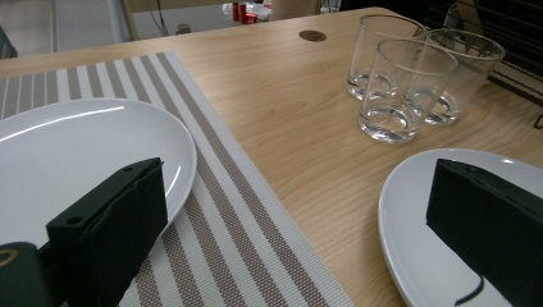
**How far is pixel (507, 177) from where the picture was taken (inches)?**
Approximately 9.6 in.

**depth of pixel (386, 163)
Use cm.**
Estimated at 27.1 cm.

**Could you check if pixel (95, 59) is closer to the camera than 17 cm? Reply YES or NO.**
NO

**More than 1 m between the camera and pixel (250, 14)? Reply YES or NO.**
YES

